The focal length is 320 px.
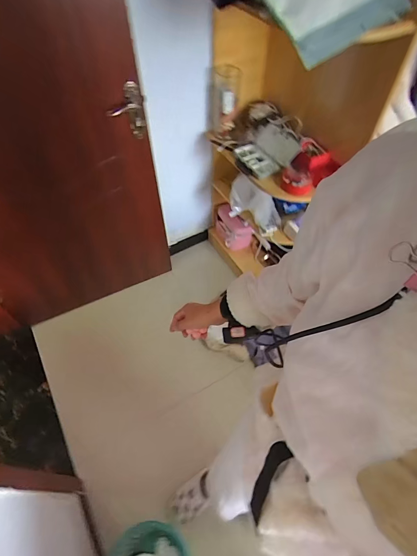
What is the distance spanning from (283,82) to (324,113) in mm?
199

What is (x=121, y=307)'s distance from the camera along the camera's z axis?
6.394 ft

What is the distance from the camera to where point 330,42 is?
27.33 inches

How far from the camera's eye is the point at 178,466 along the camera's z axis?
5.214 feet

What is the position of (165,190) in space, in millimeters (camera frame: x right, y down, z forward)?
(-232, -474, 1722)

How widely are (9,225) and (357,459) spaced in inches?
61.72

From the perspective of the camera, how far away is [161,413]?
1.761m

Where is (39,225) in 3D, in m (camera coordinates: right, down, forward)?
(-0.781, -0.243, 1.473)

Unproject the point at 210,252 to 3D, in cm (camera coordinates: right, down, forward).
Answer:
(1.6, -17.5, 215.2)

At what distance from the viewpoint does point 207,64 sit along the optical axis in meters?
1.234

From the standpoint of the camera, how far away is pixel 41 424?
1524 millimetres

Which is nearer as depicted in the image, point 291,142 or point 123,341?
point 291,142

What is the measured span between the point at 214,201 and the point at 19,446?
1.561 meters

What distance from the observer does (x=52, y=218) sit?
1.486 metres

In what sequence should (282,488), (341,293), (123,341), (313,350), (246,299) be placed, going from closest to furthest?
(341,293), (313,350), (282,488), (246,299), (123,341)

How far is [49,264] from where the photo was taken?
1.639 m

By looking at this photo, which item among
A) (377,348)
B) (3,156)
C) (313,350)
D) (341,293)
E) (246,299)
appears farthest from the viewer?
(3,156)

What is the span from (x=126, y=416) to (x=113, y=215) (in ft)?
3.481

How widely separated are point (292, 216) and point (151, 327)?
1.081 metres

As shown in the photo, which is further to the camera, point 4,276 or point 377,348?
point 4,276

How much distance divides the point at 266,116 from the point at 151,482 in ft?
5.625

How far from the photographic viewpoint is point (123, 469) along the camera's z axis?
1.504 meters

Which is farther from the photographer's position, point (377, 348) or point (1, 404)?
point (1, 404)
